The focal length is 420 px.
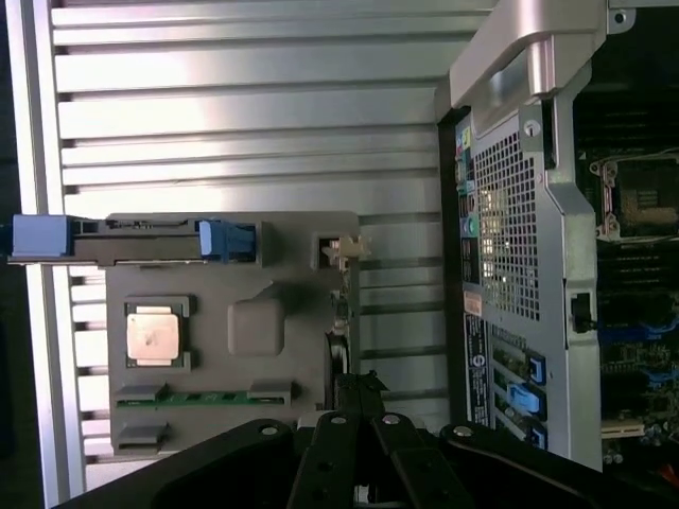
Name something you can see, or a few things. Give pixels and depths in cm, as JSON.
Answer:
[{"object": "gpu", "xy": [341, 349], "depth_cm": 29.3}]

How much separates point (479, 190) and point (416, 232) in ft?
0.248

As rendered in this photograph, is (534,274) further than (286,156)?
No

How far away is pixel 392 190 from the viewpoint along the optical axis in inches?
14.56

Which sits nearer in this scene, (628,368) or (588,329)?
(588,329)

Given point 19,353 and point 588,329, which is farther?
point 19,353

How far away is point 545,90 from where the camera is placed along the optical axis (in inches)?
8.23

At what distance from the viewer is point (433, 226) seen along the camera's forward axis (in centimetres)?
37.1

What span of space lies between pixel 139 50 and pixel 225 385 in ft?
0.992

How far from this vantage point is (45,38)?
1.181 ft

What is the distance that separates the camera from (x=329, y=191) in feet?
1.209

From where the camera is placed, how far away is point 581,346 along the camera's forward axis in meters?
0.205

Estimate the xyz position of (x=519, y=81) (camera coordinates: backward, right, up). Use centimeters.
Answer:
(-23.5, 10.2, 10.1)

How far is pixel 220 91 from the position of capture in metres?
0.364

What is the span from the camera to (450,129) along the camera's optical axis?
34.9 centimetres

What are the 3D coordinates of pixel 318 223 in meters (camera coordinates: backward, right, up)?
(-0.364, -0.017, 0.031)

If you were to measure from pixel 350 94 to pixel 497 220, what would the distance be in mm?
175

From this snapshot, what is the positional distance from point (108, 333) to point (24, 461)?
1279 millimetres
